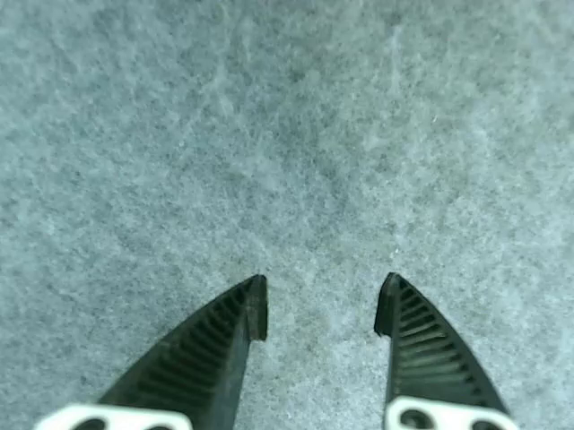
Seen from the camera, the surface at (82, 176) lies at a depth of 0.135 m.
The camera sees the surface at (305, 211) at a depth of 0.144 m.
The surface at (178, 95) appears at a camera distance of 0.136 m.
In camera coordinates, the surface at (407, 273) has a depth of 0.150 m.
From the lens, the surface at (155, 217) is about 0.138 m away.
